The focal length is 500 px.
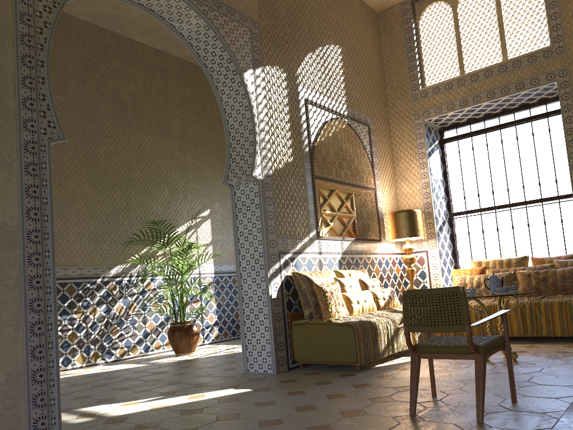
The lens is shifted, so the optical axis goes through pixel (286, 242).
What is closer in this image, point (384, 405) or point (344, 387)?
point (384, 405)

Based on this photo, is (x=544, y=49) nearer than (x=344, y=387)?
No

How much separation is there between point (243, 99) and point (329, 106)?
8.06ft

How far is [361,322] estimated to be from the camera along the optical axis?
24.7 ft

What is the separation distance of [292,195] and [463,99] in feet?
16.6

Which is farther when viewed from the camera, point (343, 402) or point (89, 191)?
point (89, 191)

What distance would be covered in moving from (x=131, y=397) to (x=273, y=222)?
3.41 meters

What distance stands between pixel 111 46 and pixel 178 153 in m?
3.04

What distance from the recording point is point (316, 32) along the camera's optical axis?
10.0m

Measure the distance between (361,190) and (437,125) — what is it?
114 inches

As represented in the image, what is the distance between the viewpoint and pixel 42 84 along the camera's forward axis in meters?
5.41

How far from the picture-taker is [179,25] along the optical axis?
25.4 feet

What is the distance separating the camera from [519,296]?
951cm

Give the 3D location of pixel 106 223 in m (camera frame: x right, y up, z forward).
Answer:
(-4.18, 0.45, 11.47)

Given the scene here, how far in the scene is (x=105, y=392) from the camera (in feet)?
24.4

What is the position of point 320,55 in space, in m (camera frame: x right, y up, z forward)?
(0.70, 3.80, 10.03)

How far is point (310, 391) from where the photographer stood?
20.7 feet

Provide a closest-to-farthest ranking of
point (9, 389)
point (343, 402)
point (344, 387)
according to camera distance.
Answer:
1. point (9, 389)
2. point (343, 402)
3. point (344, 387)

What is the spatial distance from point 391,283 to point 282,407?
626 cm

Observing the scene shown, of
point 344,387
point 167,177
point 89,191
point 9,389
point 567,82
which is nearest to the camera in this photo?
point 9,389

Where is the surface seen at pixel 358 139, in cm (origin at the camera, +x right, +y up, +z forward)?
(157, 224, 1078)

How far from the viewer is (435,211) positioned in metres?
11.5

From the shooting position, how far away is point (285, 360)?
26.2 feet
